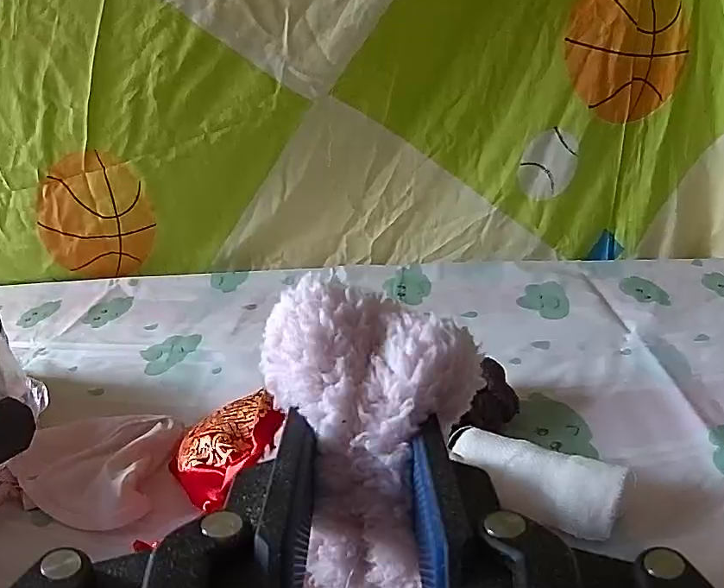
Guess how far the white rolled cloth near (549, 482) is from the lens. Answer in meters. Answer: 0.199 meters.
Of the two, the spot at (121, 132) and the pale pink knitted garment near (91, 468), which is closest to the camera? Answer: It looks like the pale pink knitted garment near (91, 468) is nearer.
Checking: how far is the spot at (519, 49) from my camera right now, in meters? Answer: Close to 0.432 meters.
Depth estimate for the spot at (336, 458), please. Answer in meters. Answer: 0.112 meters, roughly.
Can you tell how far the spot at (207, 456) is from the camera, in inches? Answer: Its depth is about 8.3 inches.
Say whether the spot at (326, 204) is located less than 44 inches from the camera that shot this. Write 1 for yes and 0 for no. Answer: 1
